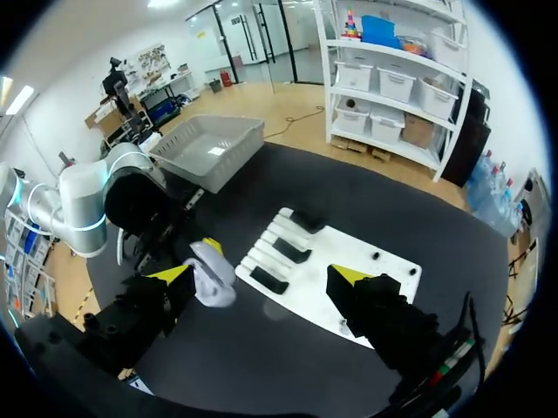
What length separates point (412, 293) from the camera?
0.671ft

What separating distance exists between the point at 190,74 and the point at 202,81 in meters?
0.42

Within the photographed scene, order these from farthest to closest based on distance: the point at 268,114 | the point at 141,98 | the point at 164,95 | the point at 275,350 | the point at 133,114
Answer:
the point at 164,95 → the point at 141,98 → the point at 268,114 → the point at 133,114 → the point at 275,350

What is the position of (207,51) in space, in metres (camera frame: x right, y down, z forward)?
(-1.448, -3.666, 3.147)

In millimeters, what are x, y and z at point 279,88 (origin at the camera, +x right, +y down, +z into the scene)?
(208, -2084, 2873)

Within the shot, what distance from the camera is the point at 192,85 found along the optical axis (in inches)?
140.66

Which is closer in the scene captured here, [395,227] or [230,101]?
[395,227]

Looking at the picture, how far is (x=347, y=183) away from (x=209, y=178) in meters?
0.30

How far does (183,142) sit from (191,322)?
58.5cm

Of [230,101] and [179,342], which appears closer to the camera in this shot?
[179,342]

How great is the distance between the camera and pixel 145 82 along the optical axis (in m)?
2.65

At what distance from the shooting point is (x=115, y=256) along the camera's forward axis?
36.3 centimetres

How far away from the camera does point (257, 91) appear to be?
9.635 ft

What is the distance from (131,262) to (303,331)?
1.353ft

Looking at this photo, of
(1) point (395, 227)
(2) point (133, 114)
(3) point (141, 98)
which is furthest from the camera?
(3) point (141, 98)

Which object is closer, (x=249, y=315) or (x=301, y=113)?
(x=249, y=315)

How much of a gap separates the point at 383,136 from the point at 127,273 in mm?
1780

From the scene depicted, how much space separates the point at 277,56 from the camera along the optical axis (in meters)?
2.65

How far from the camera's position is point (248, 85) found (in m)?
3.31

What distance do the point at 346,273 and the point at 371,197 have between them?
1.016ft

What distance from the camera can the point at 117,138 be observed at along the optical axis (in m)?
2.09

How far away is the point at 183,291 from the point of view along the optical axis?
0.280 feet

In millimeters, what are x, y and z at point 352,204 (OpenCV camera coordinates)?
(168, 2, 340)
